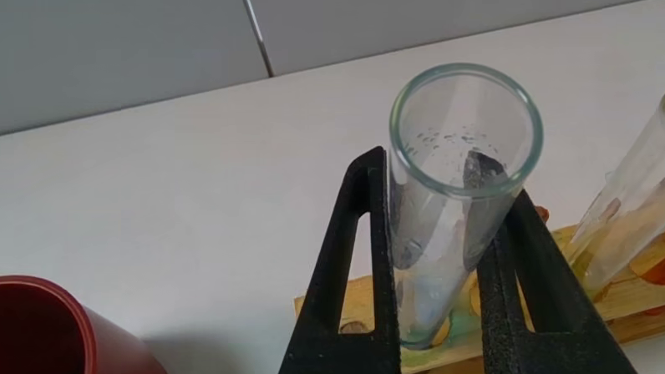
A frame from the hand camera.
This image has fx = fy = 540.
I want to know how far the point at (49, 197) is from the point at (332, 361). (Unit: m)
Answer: 0.318 meters
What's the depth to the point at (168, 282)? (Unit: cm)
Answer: 30.7 centimeters
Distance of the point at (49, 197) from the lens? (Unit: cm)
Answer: 34.6 centimeters
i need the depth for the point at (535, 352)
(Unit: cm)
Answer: 7.5 centimeters
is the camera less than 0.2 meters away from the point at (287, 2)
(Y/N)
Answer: N
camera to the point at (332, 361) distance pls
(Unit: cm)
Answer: 7.9 centimeters
